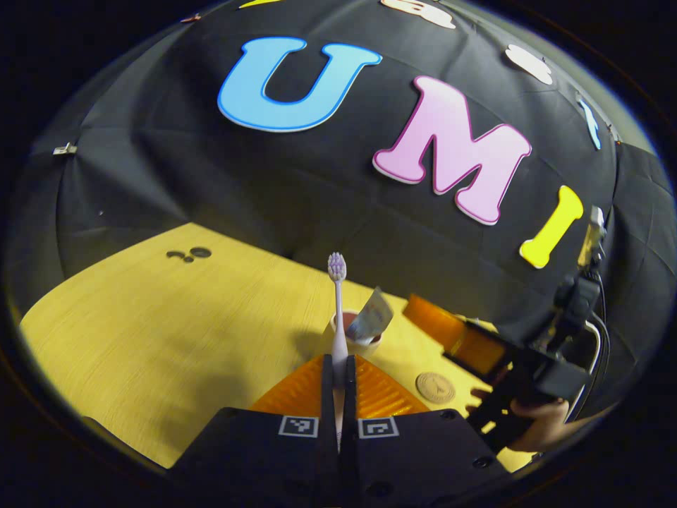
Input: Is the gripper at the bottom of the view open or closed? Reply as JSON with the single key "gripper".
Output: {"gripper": "closed"}
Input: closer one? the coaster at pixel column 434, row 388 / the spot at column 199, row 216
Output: The coaster at pixel column 434, row 388.
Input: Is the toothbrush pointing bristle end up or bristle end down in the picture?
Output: Bristle end up
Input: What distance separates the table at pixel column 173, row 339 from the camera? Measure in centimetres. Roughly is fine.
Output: Approx. 23cm.
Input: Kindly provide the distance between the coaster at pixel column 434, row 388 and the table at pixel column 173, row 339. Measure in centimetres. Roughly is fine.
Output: Approx. 43cm.
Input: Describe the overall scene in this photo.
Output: A wide-angle camera looks over a light wooden table with a small cup and a few flat round items on it, while a toothbrush sticks out ahead of the gripper. Another black and orange gripper, with a person's hand by it, is at the right. Behind the table hangs dark fabric decorated with big colourful letters, including a blue U, a pink M and a yellow I.
